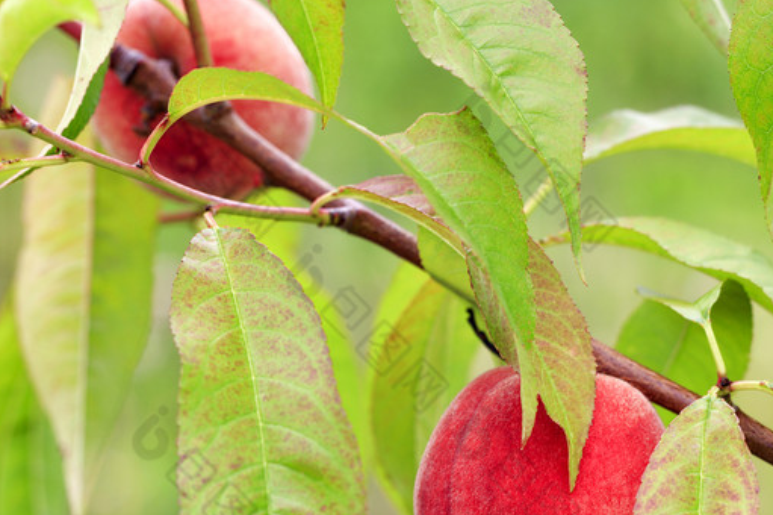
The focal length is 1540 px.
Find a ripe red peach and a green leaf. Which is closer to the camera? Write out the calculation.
Ripe red peach: at (530, 511), depth ≈ 33.3 cm
Green leaf: at (85, 302), depth ≈ 44.9 cm
Depths: 33.3 < 44.9
Answer: ripe red peach
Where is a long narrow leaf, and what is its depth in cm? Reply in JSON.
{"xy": [14, 514], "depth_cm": 52.3}
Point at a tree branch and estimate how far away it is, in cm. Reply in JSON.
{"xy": [407, 246], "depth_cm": 35.7}
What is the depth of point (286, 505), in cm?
30.3
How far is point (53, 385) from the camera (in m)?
0.440
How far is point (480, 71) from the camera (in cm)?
31.0
